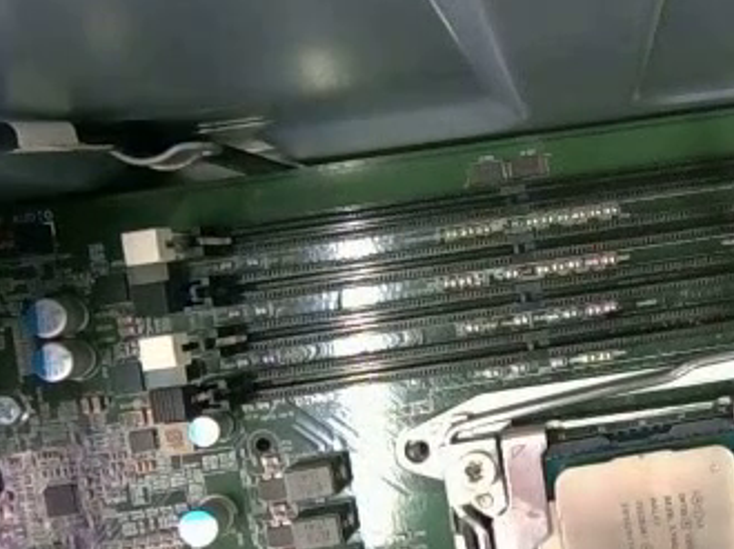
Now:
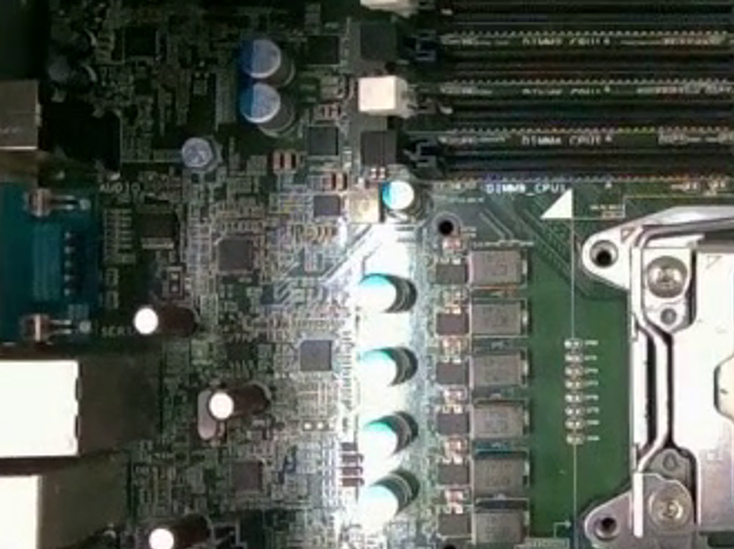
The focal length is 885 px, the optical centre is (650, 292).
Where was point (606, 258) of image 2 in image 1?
[421, 452]
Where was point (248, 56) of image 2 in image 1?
[33, 316]
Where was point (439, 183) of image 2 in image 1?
[247, 405]
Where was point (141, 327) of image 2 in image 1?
out of view
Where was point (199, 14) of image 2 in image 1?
out of view
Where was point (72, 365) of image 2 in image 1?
out of view
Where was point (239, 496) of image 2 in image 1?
out of view
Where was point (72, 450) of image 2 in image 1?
out of view
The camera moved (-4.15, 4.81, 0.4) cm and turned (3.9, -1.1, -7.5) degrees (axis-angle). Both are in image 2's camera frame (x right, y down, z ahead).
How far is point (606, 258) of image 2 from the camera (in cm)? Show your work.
Same point in image 1: (421, 452)
Lens distortion: small
Corrected for the turn = (421, 452) rotated by (-3.9, 1.1, 7.5) degrees = (413, 483)
Parallax in y = 483 - 258 = 225 px
Pixels from centre = 483 - 292 = 191 px
Depth = (focal length * move down - pixels from centre * move ahead) / parallax = (885 * 4.81 - 191 * 0.4) / 225 = (4256.85 - 76.4) / 225 = 4180.45 / 225 = 18.6 cm
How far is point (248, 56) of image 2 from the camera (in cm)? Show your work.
Same point in image 1: (33, 316)
Lens distortion: too large to triangulate
Depth by eye ≈ 17.5 cm
